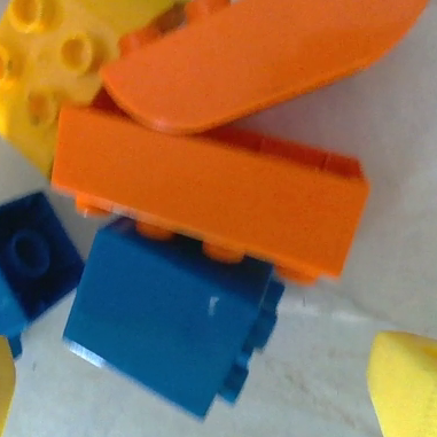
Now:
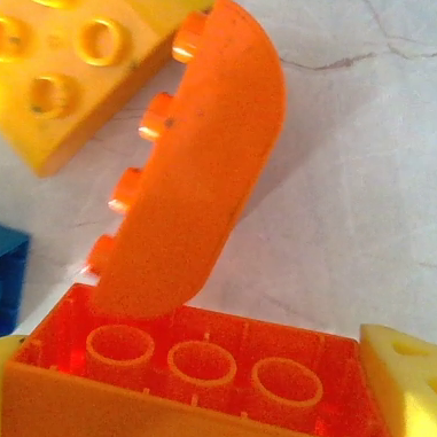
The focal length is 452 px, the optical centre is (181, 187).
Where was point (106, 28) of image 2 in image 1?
[81, 40]
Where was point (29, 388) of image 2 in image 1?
moved
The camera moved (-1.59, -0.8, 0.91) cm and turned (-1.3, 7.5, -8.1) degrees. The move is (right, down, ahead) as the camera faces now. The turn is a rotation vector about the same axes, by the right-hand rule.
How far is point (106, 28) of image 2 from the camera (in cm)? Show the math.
Match in image 1: (81, 40)
Lens distortion: small
Corrected for the turn = (81, 40) rotated by (1.3, -7.5, 8.1) degrees = (40, 6)
Parallax in x = 40 − 106 = -66 px
Pixels from centre = 40 − 181 = -141 px
Depth = (focal length × move right − pixels from centre × move ahead) ÷ parallax = (452 × (-1.59) − (-141) × 0.91) ÷ (-66) = (-718.68 − (-128.31)) ÷ (-66) = -590.37 ÷ (-66) = 8.9 cm
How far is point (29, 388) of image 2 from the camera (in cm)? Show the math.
Match in image 1: it moved, so can't triangulate
Estimated depth ≈ 7.2 cm
